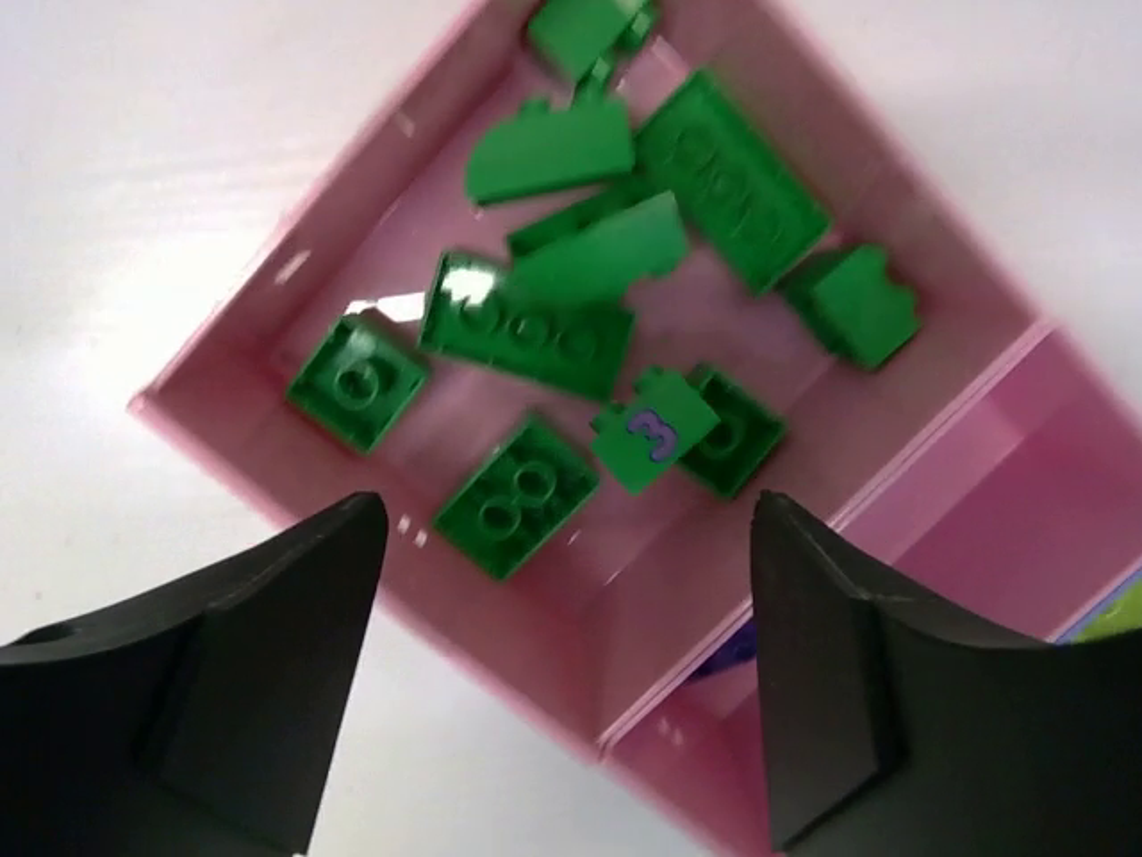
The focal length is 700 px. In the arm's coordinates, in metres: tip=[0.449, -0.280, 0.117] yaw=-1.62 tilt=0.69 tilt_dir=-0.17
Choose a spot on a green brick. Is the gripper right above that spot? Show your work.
Green brick: at (532, 482)
Going straight down, the gripper lands at: (529, 441)
Offset right in the image ≈ 0.001 m
Offset up in the image ≈ -0.014 m
Image right, in the arm's axes = (cos(yaw), sin(yaw)) = (cos(-1.62), sin(-1.62)) = (-0.049, -0.999)
Image up, in the arm's axes = (-sin(yaw), cos(yaw)) = (0.999, -0.049)
Move = offset right * image right + offset up * image up = 0.001 * (-0.049, -0.999) + (-0.014) * (0.999, -0.049) = (-0.014, 0.000) m
New position = tip + move = (0.449, -0.280) + (-0.014, 0.000) = (0.435, -0.280) m
Length of the move = sqrt((-0.014)^2 + 0.000^2) = 0.014 m
Lined up (within 0.02 m)? 0.014 < 0.02, so yes
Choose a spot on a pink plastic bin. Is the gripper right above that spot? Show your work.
Pink plastic bin: at (976, 463)
Going straight down, the gripper lands at: (529, 441)
Offset right in the image ≈ 0.163 m
Offset up in the image ≈ -0.014 m
Image right, in the arm's axes = (cos(yaw), sin(yaw)) = (cos(-1.62), sin(-1.62)) = (-0.049, -0.999)
Image up, in the arm's axes = (-sin(yaw), cos(yaw)) = (0.999, -0.049)
Move = offset right * image right + offset up * image up = 0.163 * (-0.049, -0.999) + (-0.014) * (0.999, -0.049) = (-0.022, -0.162) m
New position = tip + move = (0.449, -0.280) + (-0.022, -0.162) = (0.427, -0.442) m
Length of the move = sqrt((-0.022)^2 + (-0.162)^2) = 0.163 m
Lined up (within 0.02 m)? 0.163 >= 0.02, so no
